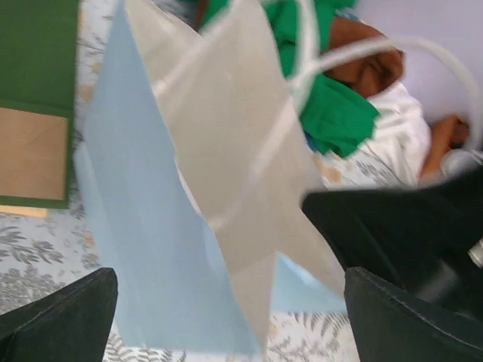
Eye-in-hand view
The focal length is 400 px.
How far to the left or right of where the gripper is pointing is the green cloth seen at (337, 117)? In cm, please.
13.5 right
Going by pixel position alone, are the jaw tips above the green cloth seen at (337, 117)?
no
